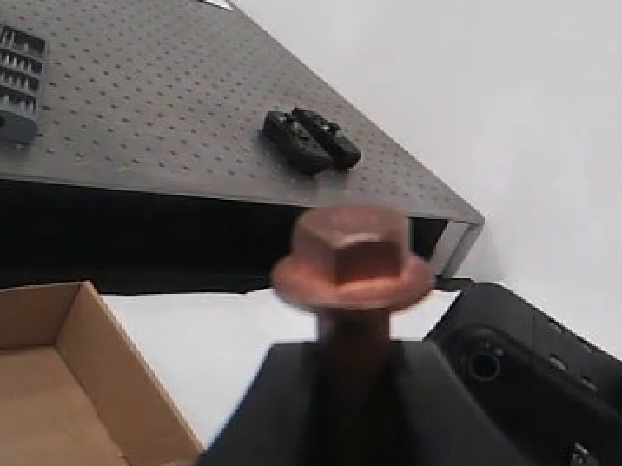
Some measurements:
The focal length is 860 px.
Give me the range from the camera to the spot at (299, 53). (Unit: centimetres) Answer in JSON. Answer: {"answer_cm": 122.0}
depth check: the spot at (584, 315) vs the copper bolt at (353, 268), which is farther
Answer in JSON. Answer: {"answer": "spot at (584, 315)"}
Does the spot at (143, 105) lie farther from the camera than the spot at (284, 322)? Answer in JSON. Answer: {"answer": true}
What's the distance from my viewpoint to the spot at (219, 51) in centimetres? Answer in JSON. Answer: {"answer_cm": 106.5}
